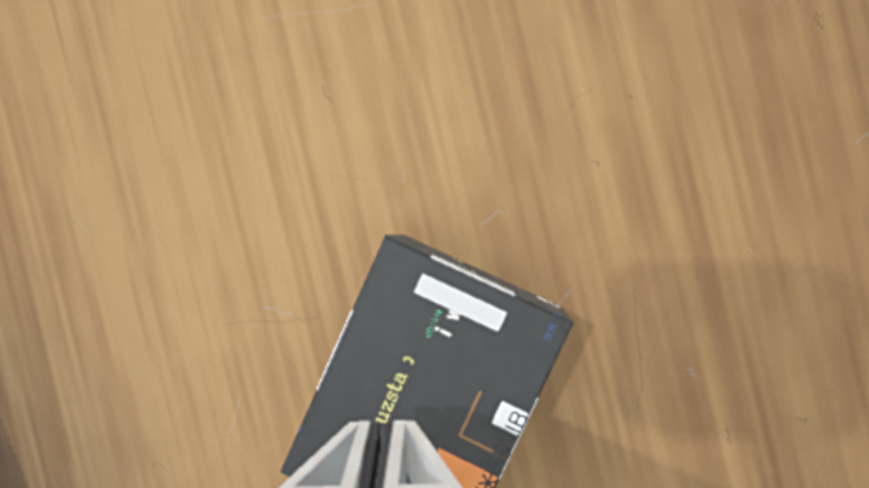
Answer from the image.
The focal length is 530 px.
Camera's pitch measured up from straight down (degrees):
6
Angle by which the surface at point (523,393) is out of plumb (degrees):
90
